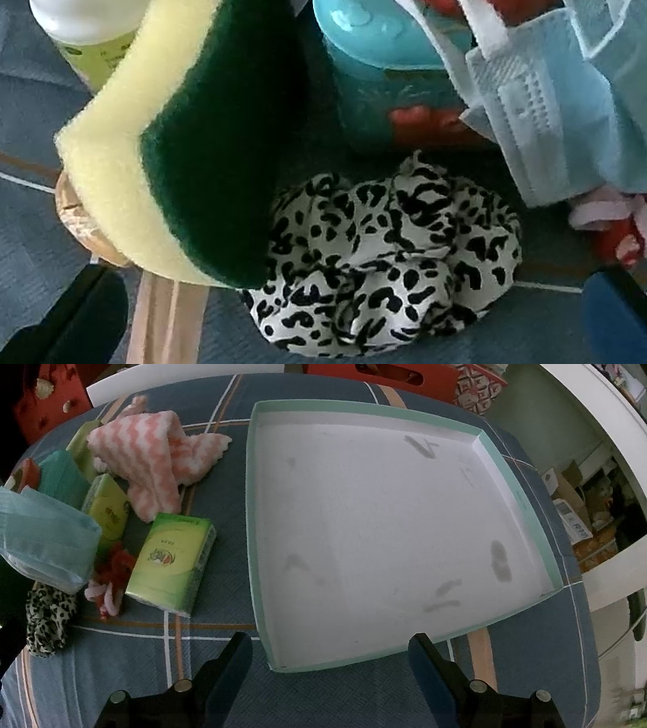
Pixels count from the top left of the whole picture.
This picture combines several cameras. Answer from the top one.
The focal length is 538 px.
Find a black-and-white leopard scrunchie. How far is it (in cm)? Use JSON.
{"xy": [386, 258], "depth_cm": 14.9}
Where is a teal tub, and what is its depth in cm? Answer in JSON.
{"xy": [381, 48], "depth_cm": 13.1}
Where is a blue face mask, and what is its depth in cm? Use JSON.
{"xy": [572, 75], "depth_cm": 11.6}
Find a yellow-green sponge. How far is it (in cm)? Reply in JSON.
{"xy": [189, 110], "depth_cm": 12.2}
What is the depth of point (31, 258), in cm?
17.6
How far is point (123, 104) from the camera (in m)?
0.119
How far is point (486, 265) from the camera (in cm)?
15.7
